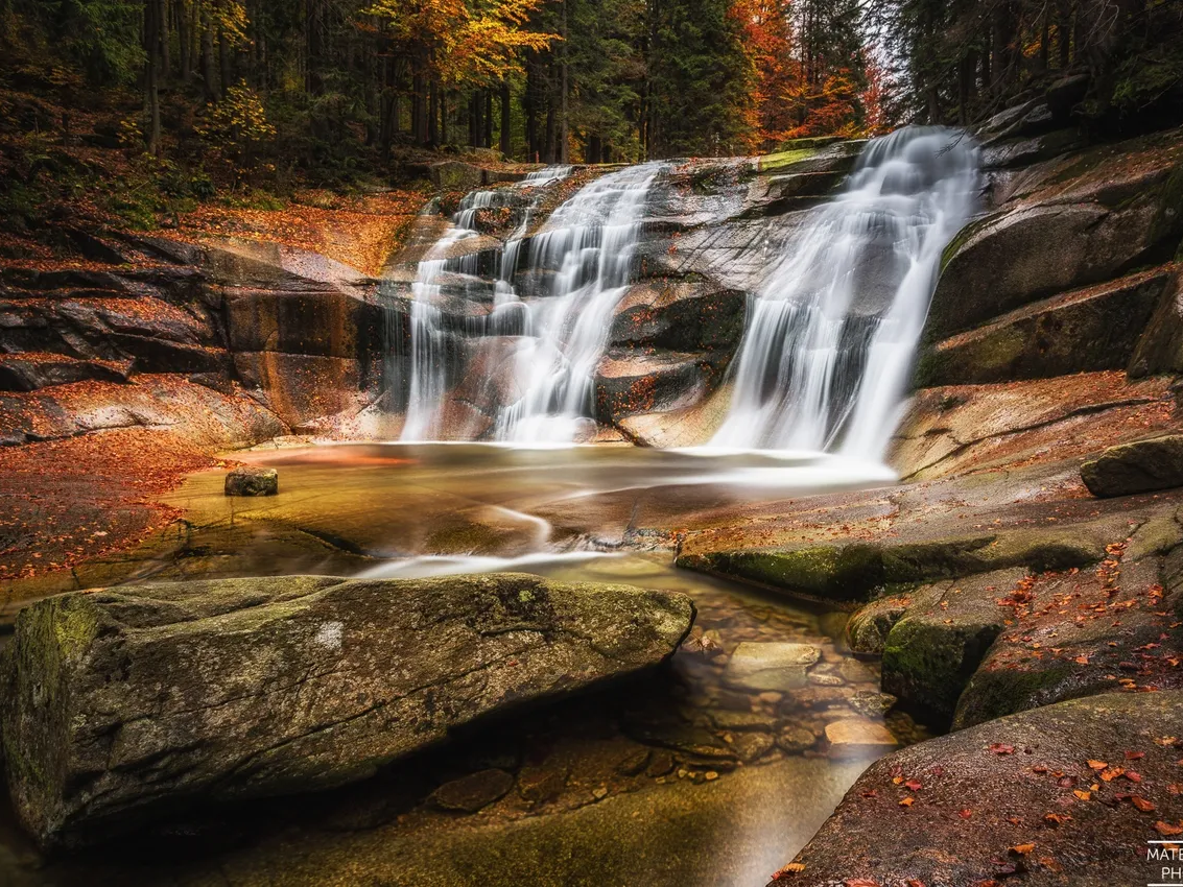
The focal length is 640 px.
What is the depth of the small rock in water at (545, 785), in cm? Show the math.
Edge pixels: (517, 782), (566, 782)
Real span ≈ 25.1 cm
Span in pixels = 566 − 517 = 49 px
Distance from the camera = focal length × real span / span in pixels = 640 × 25.1 / 49 = 327.8 cm
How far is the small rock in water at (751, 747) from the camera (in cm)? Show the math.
Edge pixels: (733, 743), (774, 743)
Real span ≈ 23.6 cm
Span in pixels = 774 − 733 = 41 px
Distance from the camera = focal length × real span / span in pixels = 640 × 23.6 / 41 = 368.4 cm
